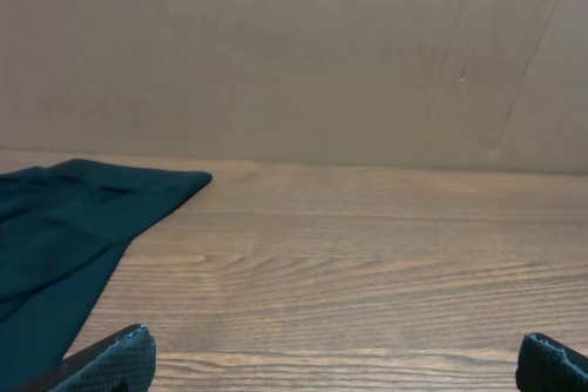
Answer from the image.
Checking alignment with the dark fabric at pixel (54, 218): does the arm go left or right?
left
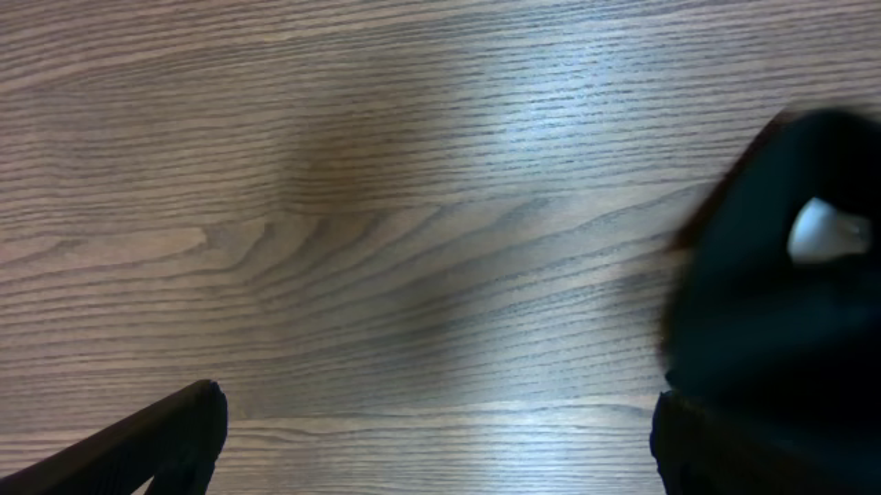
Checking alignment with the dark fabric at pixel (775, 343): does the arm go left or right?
right
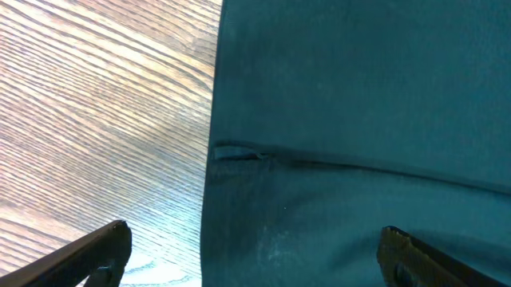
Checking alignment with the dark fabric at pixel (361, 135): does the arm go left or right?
right
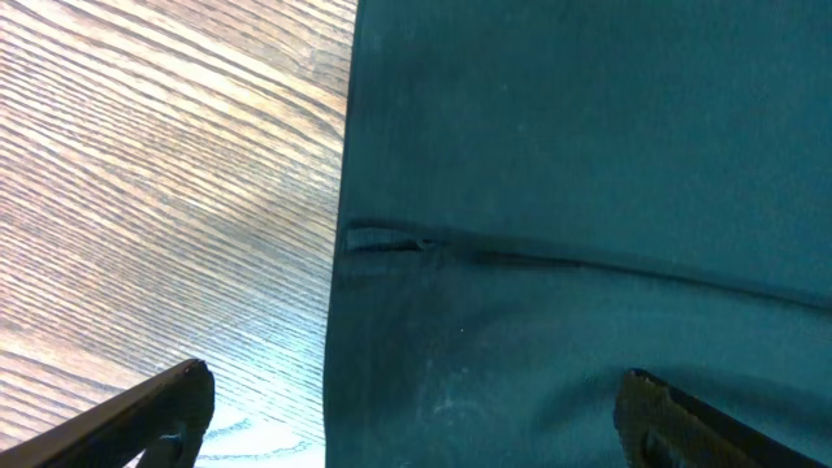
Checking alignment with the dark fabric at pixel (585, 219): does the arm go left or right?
right
